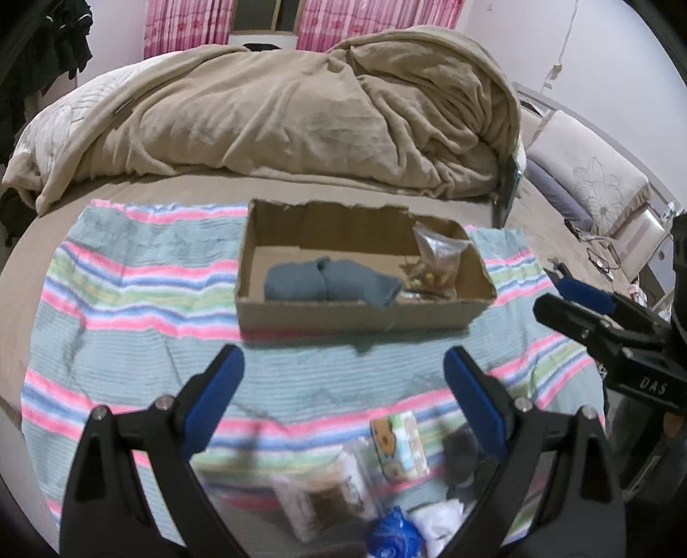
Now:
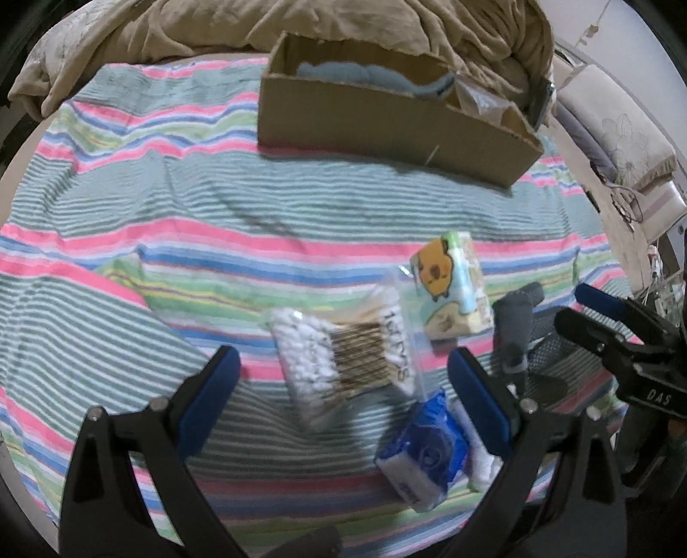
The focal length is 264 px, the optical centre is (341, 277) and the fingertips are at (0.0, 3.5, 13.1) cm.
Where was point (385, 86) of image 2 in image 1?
[340, 297]
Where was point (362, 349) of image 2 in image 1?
[330, 500]
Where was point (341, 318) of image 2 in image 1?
[316, 483]
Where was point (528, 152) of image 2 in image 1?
[480, 306]
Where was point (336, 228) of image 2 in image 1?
[310, 410]
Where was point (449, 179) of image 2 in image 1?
[406, 342]
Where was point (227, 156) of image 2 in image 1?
[216, 345]
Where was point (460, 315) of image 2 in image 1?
[401, 471]
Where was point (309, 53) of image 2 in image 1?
[276, 220]
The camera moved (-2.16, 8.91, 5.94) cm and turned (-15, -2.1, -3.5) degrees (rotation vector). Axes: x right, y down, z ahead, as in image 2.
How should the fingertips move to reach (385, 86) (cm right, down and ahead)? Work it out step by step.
Match in image 1: (340, 297)
Lens distortion: too large to triangulate
Depth: about 14.4 cm
Right of the camera: about 3.0 cm
Down from the camera: about -13.1 cm
Offset = (right, down, depth) - fingertips = (3.0, -13.1, 14.4) - (0.0, 3.5, 13.1) = (3.0, -16.6, 1.3) cm
If I closed now, would that point be between the fingertips? no
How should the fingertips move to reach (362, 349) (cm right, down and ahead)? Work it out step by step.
Match in image 1: (330, 500)
Lens distortion: too large to triangulate
Depth: about 12.6 cm
Right of the camera = (x - centre x) * depth / focal length = (362 - 341) * 12.6 / 264 = 1.0 cm
Down from the camera = (y - centre y) * depth / focal length = (349 - 277) * 12.6 / 264 = 3.4 cm
Offset = (right, down, depth) - fingertips = (1.0, 3.4, 12.6) - (0.0, 3.5, 13.1) = (1.0, -0.1, -0.5) cm
If I closed now, would that point be between the fingertips? yes
